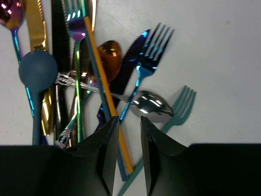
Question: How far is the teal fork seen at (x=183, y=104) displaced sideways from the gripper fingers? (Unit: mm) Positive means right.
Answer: +65

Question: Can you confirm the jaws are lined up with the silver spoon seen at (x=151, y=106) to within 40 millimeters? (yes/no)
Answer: yes

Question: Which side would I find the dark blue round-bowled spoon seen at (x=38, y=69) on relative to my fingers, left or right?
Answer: left

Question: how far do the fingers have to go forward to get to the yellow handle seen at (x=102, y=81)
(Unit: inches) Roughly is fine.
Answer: 2

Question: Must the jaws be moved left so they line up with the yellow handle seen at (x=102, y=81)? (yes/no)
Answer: yes

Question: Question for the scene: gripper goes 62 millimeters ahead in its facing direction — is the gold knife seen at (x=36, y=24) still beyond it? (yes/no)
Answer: yes

